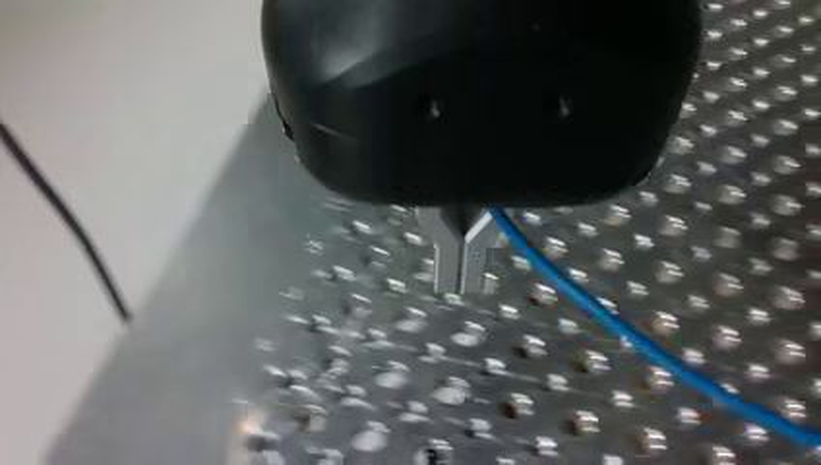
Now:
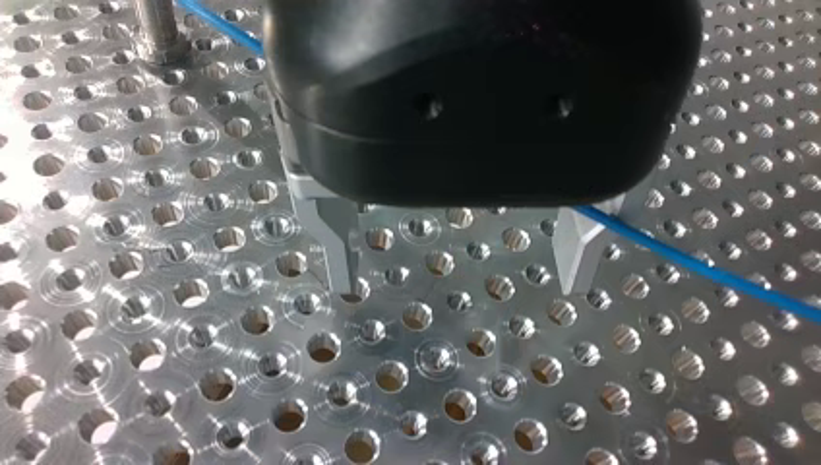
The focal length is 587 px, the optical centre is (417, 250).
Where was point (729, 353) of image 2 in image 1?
out of view
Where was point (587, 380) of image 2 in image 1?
out of view
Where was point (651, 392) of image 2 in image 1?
out of view
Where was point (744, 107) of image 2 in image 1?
out of view
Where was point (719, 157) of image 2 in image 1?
out of view
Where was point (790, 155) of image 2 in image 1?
out of view
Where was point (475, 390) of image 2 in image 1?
out of view
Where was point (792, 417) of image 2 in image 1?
out of view
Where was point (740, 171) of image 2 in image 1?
out of view
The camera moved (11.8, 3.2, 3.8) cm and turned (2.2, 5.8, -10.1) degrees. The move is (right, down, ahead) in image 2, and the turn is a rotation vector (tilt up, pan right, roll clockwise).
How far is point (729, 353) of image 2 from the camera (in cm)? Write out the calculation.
In image 1: out of view, so can't triangulate
Depth: about 18.3 cm
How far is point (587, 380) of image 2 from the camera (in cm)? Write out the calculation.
In image 1: out of view, so can't triangulate
Depth: about 16.9 cm
